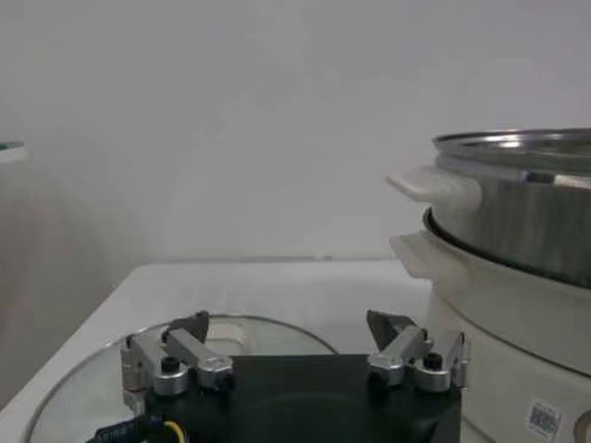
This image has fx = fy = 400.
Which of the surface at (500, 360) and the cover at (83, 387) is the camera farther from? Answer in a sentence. The cover at (83, 387) is further away.
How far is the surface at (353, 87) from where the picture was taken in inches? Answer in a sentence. The camera is 23.9 inches from the surface at (353, 87).
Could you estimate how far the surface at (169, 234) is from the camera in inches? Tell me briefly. About 26.3 inches from the camera.
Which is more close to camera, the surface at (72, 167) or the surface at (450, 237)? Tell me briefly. The surface at (450, 237), it seems.
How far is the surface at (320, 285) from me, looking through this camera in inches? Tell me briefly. Maybe 22.8 inches.
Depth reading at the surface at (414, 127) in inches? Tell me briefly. 24.6 inches.
